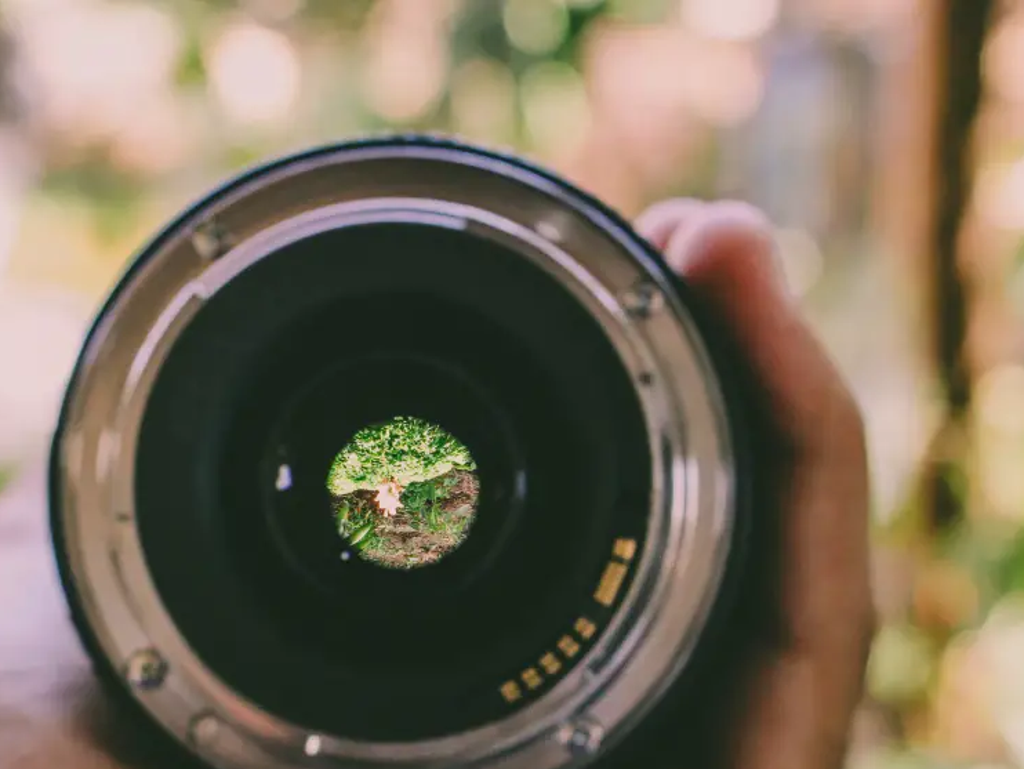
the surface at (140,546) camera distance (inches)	6.7
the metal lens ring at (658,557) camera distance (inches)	6.7
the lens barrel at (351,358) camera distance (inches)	6.7
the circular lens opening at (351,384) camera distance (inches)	6.7
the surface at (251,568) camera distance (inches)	6.8
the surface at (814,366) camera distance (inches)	6.8
